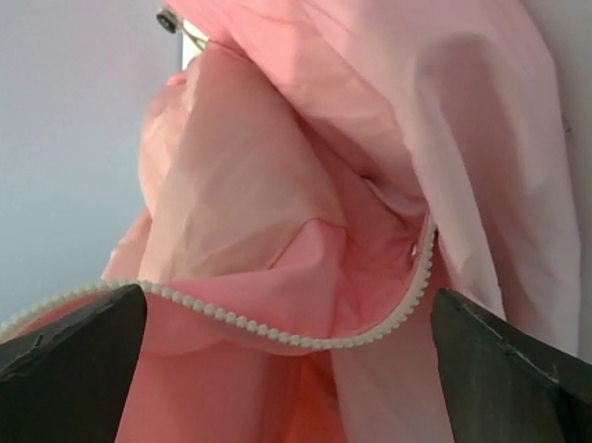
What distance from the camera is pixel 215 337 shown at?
182mm

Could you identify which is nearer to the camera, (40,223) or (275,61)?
(275,61)

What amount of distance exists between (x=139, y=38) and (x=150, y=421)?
0.378m

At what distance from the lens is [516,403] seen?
0.088m

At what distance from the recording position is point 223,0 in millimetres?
211

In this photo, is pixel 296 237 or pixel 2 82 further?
pixel 2 82

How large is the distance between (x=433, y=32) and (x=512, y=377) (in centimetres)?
9.4

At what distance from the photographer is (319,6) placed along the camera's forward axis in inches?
6.22

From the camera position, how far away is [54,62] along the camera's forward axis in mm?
460

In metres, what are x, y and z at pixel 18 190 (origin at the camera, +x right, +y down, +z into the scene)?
(-0.301, -0.034, 0.596)

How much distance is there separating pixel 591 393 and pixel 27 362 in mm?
89

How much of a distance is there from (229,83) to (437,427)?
0.167m

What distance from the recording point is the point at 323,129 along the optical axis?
0.225 metres

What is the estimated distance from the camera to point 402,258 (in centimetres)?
21.7

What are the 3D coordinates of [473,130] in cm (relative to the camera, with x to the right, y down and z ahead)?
(5.1, -2.6, 15.6)

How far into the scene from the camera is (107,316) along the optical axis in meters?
0.123

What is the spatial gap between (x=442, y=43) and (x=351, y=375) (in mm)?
144

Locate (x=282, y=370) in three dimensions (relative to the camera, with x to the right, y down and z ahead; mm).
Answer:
(-6, 64, 232)

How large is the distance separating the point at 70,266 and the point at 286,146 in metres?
0.696

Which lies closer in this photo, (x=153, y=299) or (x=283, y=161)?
(x=153, y=299)

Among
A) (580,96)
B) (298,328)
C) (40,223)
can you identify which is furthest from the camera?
(40,223)

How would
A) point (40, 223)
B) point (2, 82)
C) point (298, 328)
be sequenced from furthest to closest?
point (40, 223) → point (2, 82) → point (298, 328)

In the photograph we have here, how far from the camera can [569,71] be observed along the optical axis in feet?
0.469
